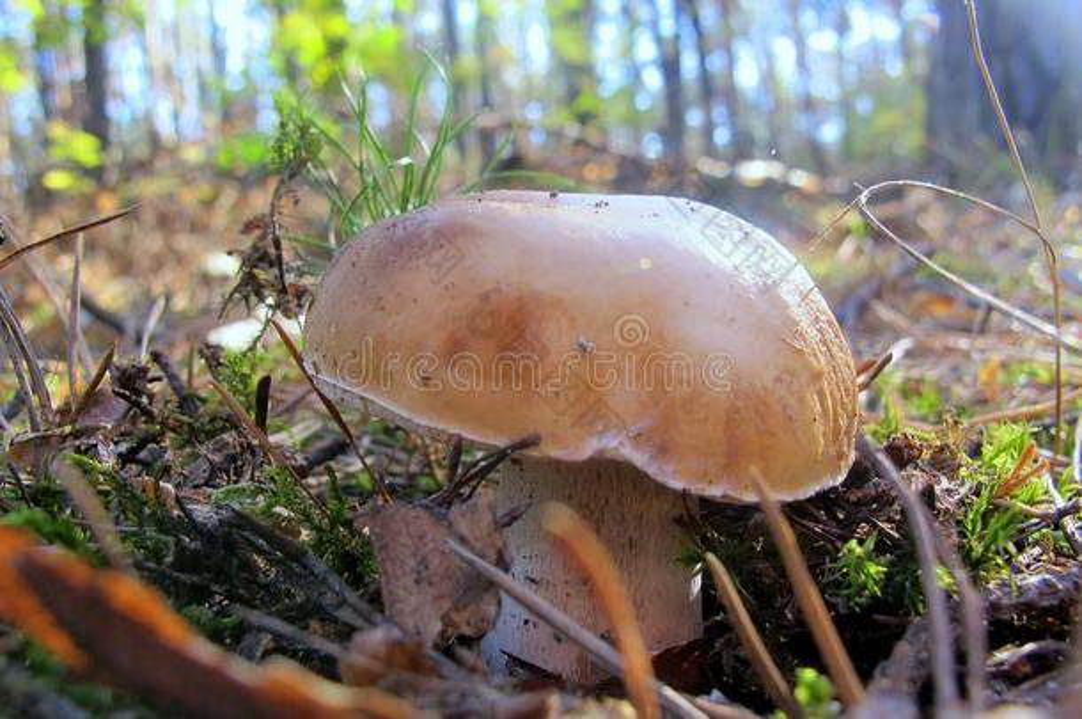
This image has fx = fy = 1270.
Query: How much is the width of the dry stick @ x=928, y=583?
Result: 2 millimetres
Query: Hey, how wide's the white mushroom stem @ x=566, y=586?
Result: 39 millimetres
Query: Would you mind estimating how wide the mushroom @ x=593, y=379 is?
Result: 96 millimetres
